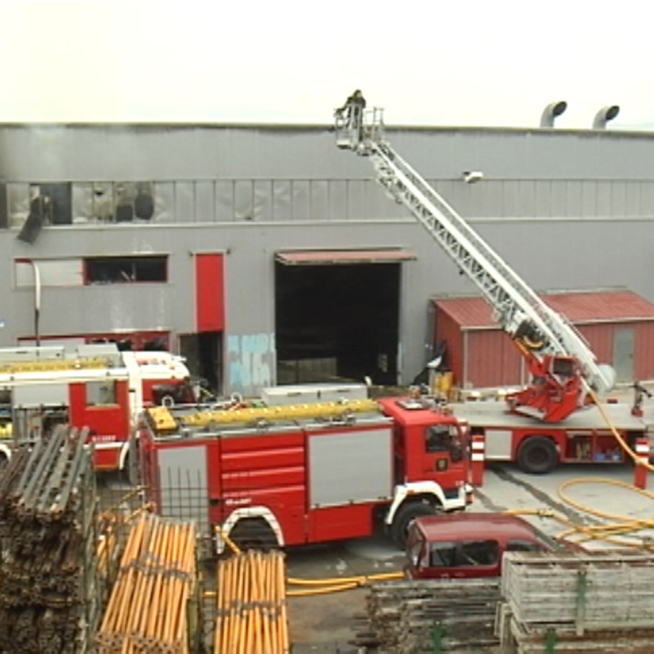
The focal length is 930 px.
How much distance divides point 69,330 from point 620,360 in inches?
601

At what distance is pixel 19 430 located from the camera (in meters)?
17.0

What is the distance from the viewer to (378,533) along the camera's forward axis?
15.0m

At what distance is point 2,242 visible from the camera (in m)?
23.3

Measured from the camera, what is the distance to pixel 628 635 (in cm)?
929

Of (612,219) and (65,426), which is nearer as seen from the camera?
(65,426)

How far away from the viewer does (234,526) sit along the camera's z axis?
1355 centimetres

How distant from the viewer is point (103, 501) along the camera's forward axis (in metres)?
16.1

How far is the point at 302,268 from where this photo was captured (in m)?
27.9

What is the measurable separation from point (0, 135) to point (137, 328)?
5823 millimetres

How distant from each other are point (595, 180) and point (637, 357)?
5.43 metres

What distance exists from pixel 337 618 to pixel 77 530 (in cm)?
529

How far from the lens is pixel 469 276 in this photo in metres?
19.5

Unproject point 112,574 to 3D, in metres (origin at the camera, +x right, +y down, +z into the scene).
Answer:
(-2.28, 2.64, 9.97)

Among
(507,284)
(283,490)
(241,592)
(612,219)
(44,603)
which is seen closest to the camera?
(44,603)

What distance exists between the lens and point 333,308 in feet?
96.2

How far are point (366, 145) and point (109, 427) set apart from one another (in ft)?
30.7

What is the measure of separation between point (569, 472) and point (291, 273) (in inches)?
470

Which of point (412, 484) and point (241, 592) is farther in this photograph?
point (412, 484)

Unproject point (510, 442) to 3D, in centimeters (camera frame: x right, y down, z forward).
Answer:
(364, 229, 1853)

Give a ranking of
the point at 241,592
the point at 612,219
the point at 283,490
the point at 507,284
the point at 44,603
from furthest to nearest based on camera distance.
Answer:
the point at 612,219
the point at 507,284
the point at 283,490
the point at 241,592
the point at 44,603

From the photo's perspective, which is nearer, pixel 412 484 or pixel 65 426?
pixel 65 426

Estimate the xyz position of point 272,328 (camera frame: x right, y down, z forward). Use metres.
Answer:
(-1.46, 0.05, 25.27)
